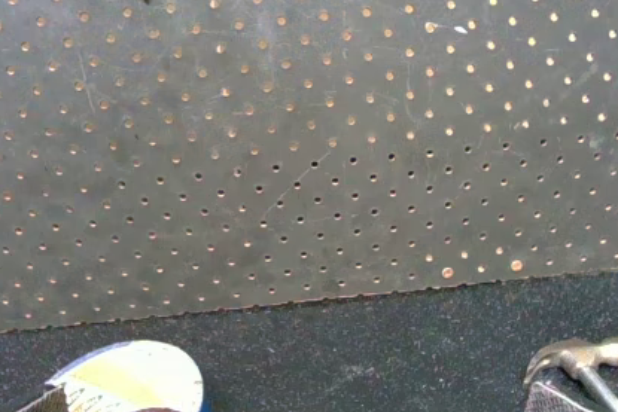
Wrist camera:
distance, fingertips to the small hammer at column 577, row 356: 9.4 inches
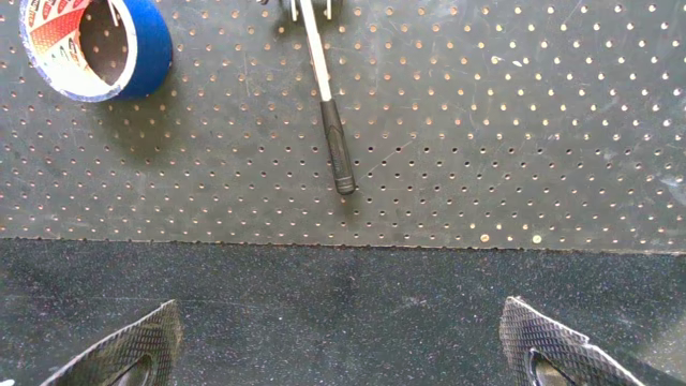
distance, fingertips to the tape roll at column 50, row 17: 13.3 inches
